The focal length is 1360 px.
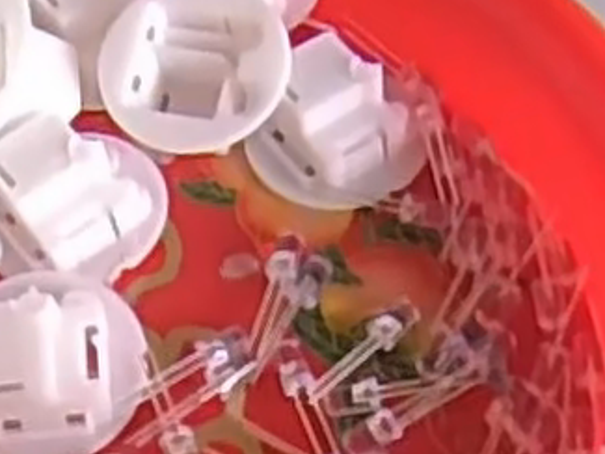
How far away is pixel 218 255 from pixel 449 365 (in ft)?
0.15

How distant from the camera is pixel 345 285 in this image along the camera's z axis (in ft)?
0.75

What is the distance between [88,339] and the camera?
0.708ft

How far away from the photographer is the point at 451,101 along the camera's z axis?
246 millimetres

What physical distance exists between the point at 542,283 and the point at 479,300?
11mm

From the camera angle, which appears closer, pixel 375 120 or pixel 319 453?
pixel 319 453

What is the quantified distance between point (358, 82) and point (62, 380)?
0.237 ft

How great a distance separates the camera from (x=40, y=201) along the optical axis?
0.23m

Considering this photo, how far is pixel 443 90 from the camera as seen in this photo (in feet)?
0.81

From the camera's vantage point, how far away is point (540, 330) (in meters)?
0.22

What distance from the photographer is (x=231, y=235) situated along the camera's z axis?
0.774ft

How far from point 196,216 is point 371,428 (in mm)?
53

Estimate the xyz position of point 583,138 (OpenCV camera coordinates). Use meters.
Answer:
(0.046, -0.014, 0.221)

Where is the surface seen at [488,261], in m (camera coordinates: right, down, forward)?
(0.031, 0.006, 0.226)

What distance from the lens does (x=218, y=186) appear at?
0.793 ft

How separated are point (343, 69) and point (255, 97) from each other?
1.6cm

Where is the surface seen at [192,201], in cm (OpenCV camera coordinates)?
(-1.9, -0.4, 23.9)

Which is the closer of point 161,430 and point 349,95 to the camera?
point 161,430

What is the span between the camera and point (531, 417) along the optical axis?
0.688ft

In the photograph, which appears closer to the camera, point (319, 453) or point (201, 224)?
point (319, 453)
